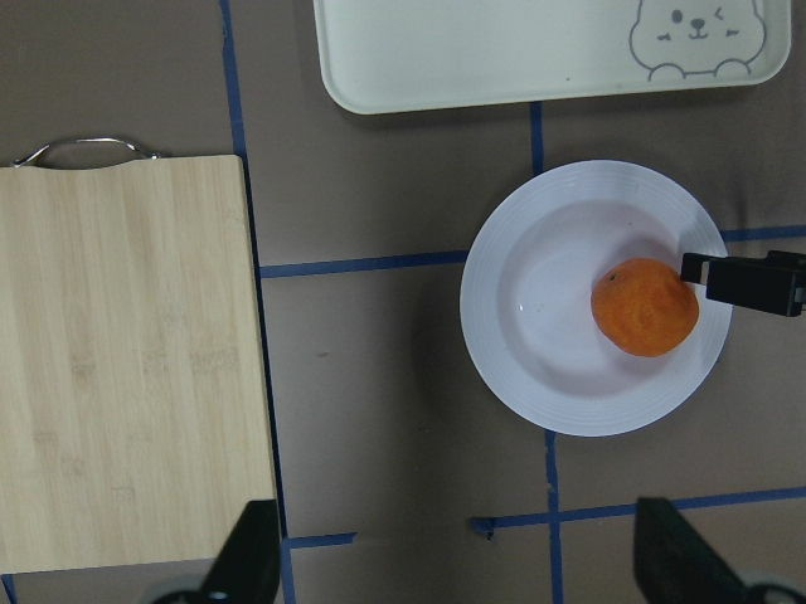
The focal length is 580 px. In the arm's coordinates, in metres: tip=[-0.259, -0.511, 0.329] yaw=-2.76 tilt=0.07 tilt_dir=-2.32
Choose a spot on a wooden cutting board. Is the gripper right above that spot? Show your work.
Wooden cutting board: pixel (135, 447)
Spot straight below the gripper: (400, 339)
Gap right in the picture ~ -0.219 m
Gap up in the picture ~ -0.082 m
Picture right, in the arm's axes = (cos(yaw), sin(yaw)) = (cos(-2.76), sin(-2.76)) = (-0.928, -0.372)
Picture up, in the arm's axes = (-sin(yaw), cos(yaw)) = (0.372, -0.928)
Move = gap right * picture right + gap up * picture up = -0.219 * (-0.928, -0.372) + (-0.082) * (0.372, -0.928) = (0.173, 0.158) m
Goal = tip + move = (-0.259, -0.511) + (0.173, 0.158) = (-0.086, -0.353) m
Length of the move = sqrt(0.173**2 + 0.158**2) = 0.234 m
Lined up (within 0.02 m)? 0.234 >= 0.02, so no
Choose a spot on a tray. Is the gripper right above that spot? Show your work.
Tray: pixel (393, 55)
Spot straight below the gripper: (400, 339)
Gap right in the picture ~ 0.000 m
Gap up in the picture ~ 0.227 m
Picture right, in the arm's axes = (cos(yaw), sin(yaw)) = (cos(-2.76), sin(-2.76)) = (-0.928, -0.372)
Picture up, in the arm's axes = (-sin(yaw), cos(yaw)) = (0.372, -0.928)
Move = gap right * picture right + gap up * picture up = 0.000 * (-0.928, -0.372) + 0.227 * (0.372, -0.928) = (0.084, -0.211) m
Goal = tip + move = (-0.259, -0.511) + (0.084, -0.211) = (-0.175, -0.722) m
Length of the move = sqrt(0.084**2 + (-0.211)**2) = 0.227 m
Lined up (within 0.02 m)? 0.227 >= 0.02, so no
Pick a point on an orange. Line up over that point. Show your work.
Orange: pixel (645, 307)
Spot straight below the gripper: (400, 339)
Gap right in the picture ~ 0.178 m
Gap up in the picture ~ 0.029 m
Picture right, in the arm's axes = (cos(yaw), sin(yaw)) = (cos(-2.76), sin(-2.76)) = (-0.928, -0.372)
Picture up, in the arm's axes = (-sin(yaw), cos(yaw)) = (0.372, -0.928)
Move = gap right * picture right + gap up * picture up = 0.178 * (-0.928, -0.372) + 0.029 * (0.372, -0.928) = (-0.154, -0.093) m
Goal = tip + move = (-0.259, -0.511) + (-0.154, -0.093) = (-0.413, -0.604) m
Length of the move = sqrt((-0.154)**2 + (-0.093)**2) = 0.180 m
Already lined up (within 0.02 m)? 0.180 >= 0.02, so no
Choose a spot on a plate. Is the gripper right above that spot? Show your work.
Plate: pixel (583, 217)
Spot straight below the gripper: (400, 339)
Gap right in the picture ~ 0.148 m
Gap up in the picture ~ 0.098 m
Picture right, in the arm's axes = (cos(yaw), sin(yaw)) = (cos(-2.76), sin(-2.76)) = (-0.928, -0.372)
Picture up, in the arm's axes = (-sin(yaw), cos(yaw)) = (0.372, -0.928)
Move = gap right * picture right + gap up * picture up = 0.148 * (-0.928, -0.372) + 0.098 * (0.372, -0.928) = (-0.101, -0.146) m
Goal = tip + move = (-0.259, -0.511) + (-0.101, -0.146) = (-0.360, -0.657) m
Length of the move = sqrt((-0.101)**2 + (-0.146)**2) = 0.178 m
Lined up (within 0.02 m)? 0.178 >= 0.02, so no
